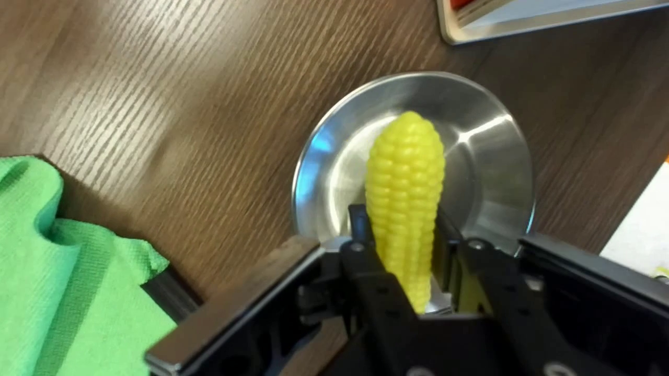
Question: Camera distance of the spot at pixel (254, 221) in mm?
Answer: 230 millimetres.

Question: Camera distance of the corn toy near (405, 173) in mm?
Answer: 148 millimetres.

Question: Camera distance of the spot at pixel (633, 262) in mm?
Answer: 269 millimetres.

Question: Camera distance of the spot at pixel (112, 102) in mm?
Answer: 206 millimetres.

Question: Camera distance of the spot at pixel (214, 178) in mm?
Answer: 222 millimetres.

Question: Camera distance of the spot at pixel (196, 277) in mm?
Answer: 231 millimetres.

